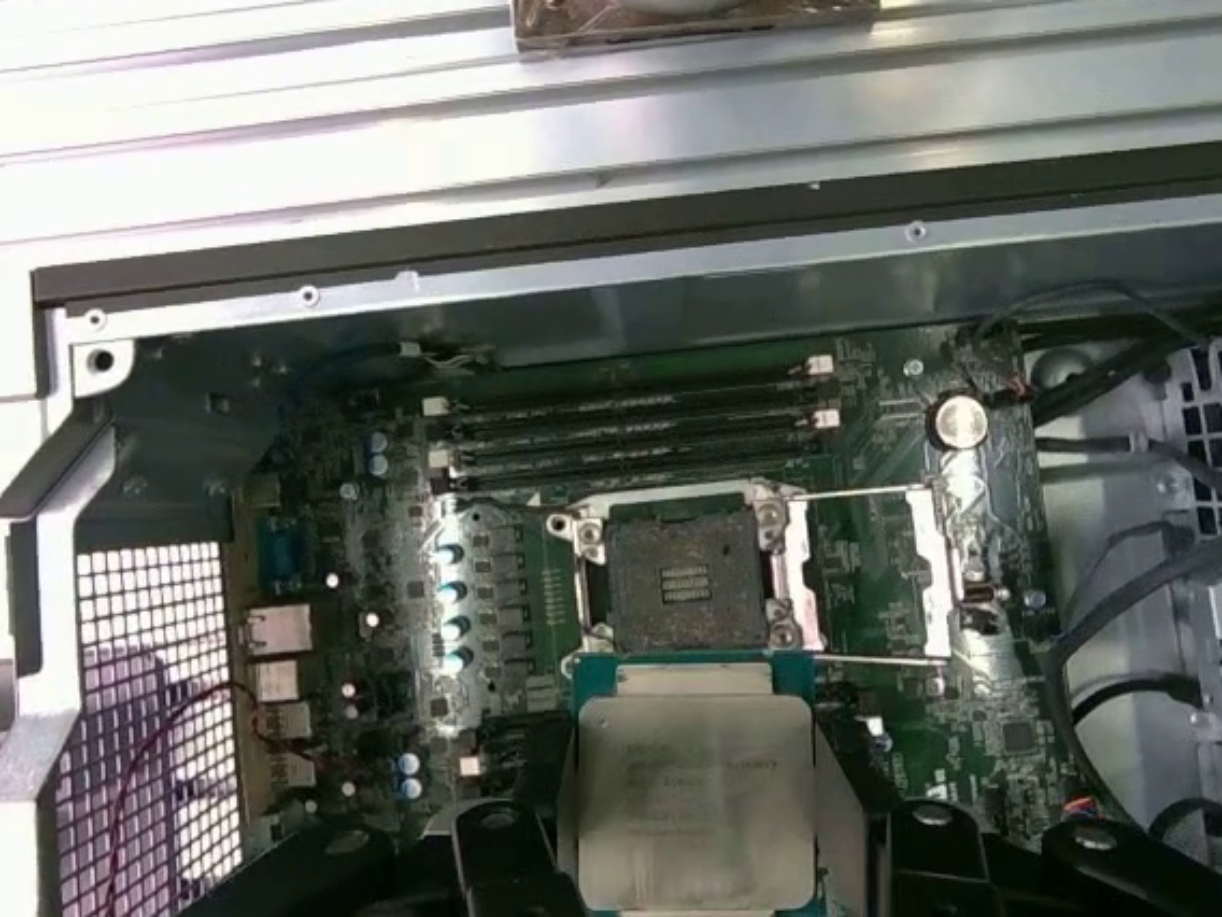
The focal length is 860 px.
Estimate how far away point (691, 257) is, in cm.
19.2
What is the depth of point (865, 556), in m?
0.332
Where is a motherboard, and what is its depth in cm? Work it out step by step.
Pixel: (472, 524)
Opposite edges: (246, 616), (1047, 582)
Size in the image = √((1047 - 246)² + (616 - 582)²) = 802 px
Real size ≈ 30.1 cm
Distance from the camera = focal length · real size / size in the image = 860 · 30.1 / 802 = 32.3 cm
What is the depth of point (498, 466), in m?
0.337
